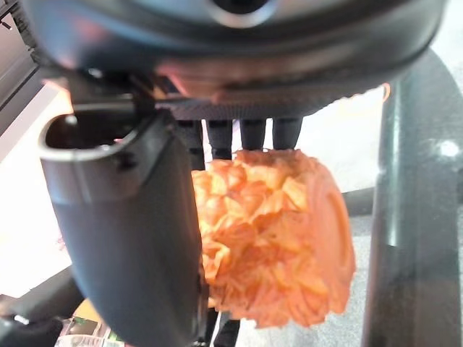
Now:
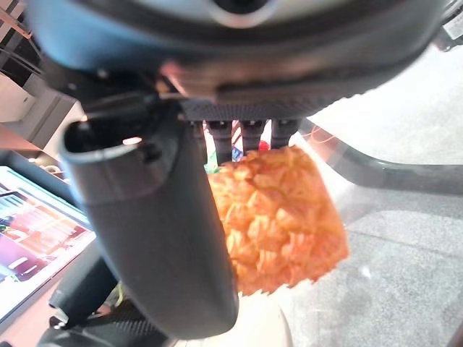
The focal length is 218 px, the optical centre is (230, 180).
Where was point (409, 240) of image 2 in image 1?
hidden
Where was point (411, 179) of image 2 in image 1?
hidden
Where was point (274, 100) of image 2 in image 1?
on the gripper
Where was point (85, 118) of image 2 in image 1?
on the gripper
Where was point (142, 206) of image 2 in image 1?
on the gripper
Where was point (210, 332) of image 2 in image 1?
out of view
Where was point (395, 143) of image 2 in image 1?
hidden
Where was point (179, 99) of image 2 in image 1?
on the gripper
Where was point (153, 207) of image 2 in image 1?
on the gripper
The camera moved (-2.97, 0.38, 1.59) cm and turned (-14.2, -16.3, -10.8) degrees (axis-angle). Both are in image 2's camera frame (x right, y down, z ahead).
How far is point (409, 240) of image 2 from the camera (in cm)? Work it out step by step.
In image 1: hidden, so can't triangulate
Depth ≈ 49.2 cm
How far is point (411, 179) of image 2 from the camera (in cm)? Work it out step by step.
In image 1: hidden, so can't triangulate
Depth ≈ 56.6 cm
